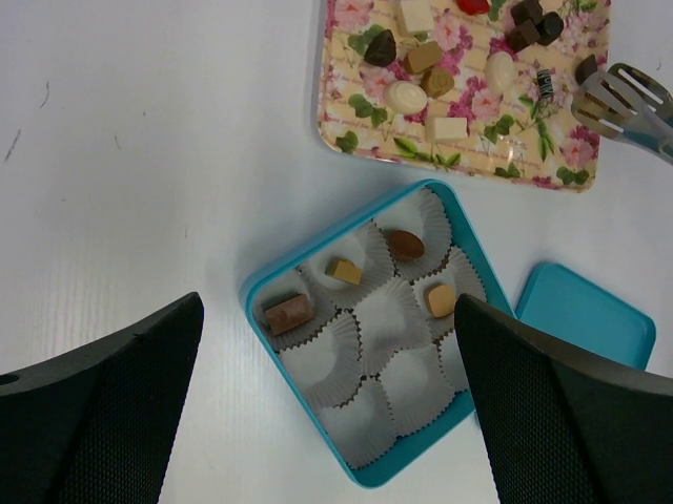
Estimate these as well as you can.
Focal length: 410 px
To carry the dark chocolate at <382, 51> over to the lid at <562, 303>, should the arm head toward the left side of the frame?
no
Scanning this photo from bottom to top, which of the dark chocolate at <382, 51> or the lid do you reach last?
the dark chocolate
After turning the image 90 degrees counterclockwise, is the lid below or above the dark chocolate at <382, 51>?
above
